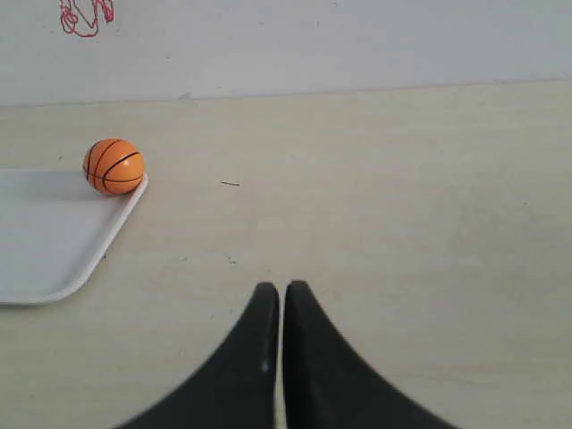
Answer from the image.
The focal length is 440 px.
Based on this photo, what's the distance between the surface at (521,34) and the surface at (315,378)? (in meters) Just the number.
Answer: 0.646
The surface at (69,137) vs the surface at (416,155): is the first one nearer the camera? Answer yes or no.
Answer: No.
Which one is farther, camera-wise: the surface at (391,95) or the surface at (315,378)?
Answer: surface at (391,95)
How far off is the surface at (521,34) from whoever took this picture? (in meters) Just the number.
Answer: 0.587
